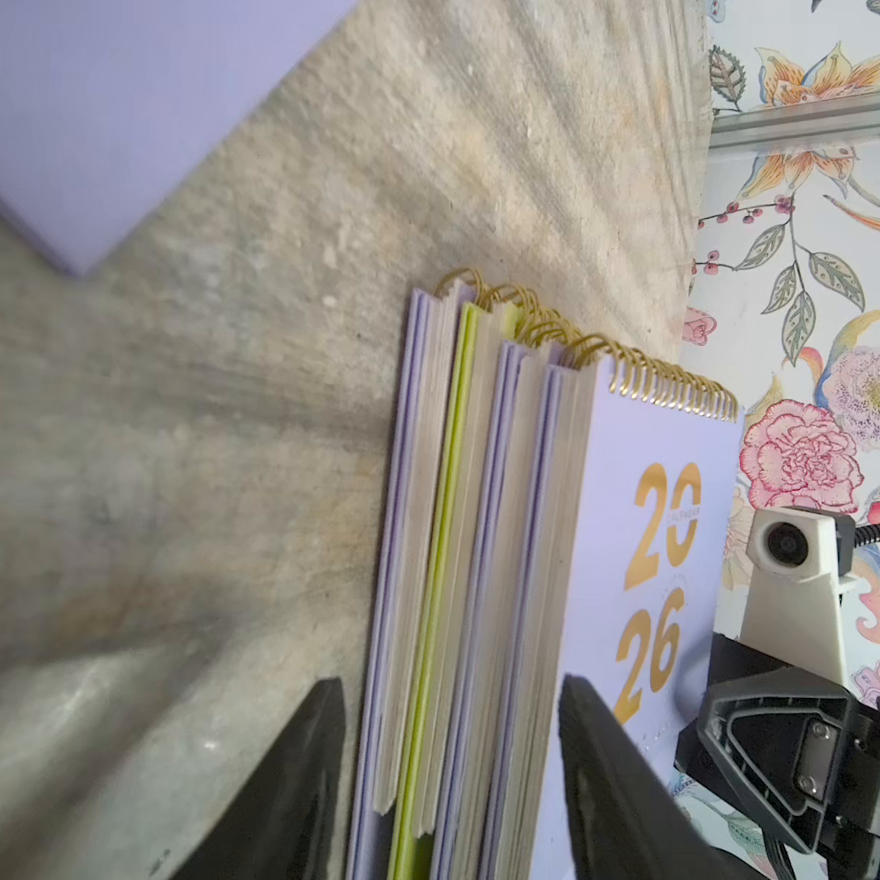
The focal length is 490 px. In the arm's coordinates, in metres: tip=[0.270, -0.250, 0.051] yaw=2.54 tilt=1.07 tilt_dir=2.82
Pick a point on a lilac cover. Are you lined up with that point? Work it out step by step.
Lilac cover: pixel (73, 102)
Where the gripper would land if it went straight down: (303, 639)
Gap right in the picture: about -0.033 m
Gap up in the picture: about 0.095 m
Picture right, in the arm's axes = (cos(yaw), sin(yaw)) = (cos(2.54), sin(2.54)) = (-0.824, 0.566)
Picture up, in the arm's axes = (-sin(yaw), cos(yaw)) = (-0.566, -0.824)
Move = gap right * picture right + gap up * picture up = -0.033 * (-0.824, 0.566) + 0.095 * (-0.566, -0.824) = (-0.027, -0.097) m
Goal = tip + move = (0.270, -0.250) + (-0.027, -0.097) = (0.243, -0.347) m
Distance to move = sqrt((-0.027)^2 + (-0.097)^2) = 0.101 m
Lined up (within 0.02 m)? 0.101 >= 0.02, so no
